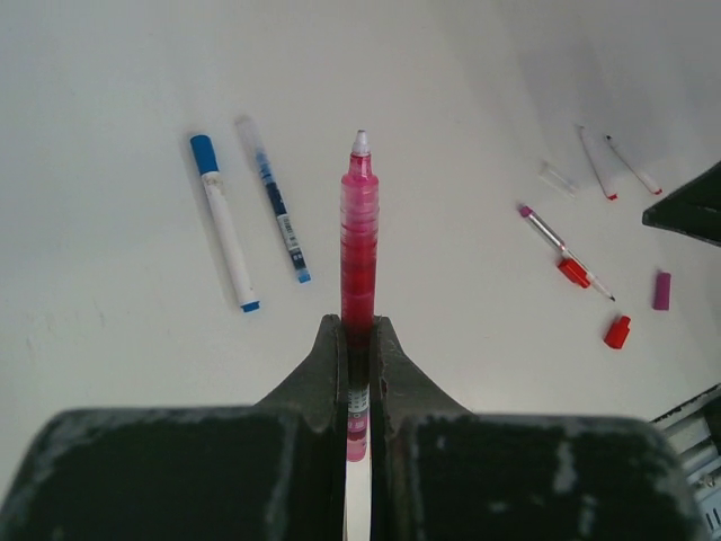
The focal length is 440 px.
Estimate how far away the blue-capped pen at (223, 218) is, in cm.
34.7
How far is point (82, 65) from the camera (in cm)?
33.7
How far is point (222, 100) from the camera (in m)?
0.363
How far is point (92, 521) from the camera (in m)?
0.030
